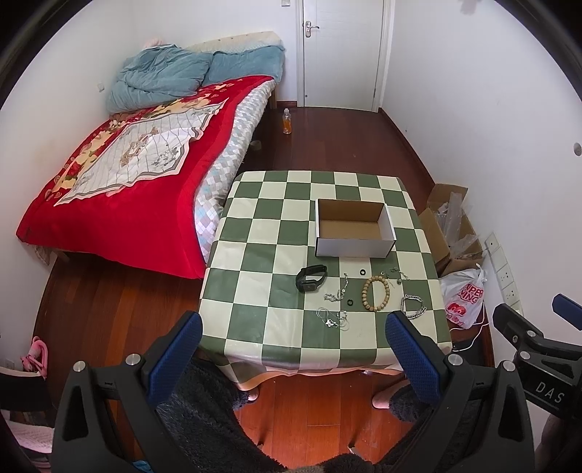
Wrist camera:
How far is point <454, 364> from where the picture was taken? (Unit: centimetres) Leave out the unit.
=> 6.0
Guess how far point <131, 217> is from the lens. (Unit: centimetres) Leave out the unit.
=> 58.8
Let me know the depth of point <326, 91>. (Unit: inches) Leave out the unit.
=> 78.0
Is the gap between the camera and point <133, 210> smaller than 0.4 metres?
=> Nope.
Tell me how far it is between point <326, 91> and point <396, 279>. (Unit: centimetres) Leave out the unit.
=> 232.4
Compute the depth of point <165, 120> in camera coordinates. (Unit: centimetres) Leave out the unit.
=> 105.5
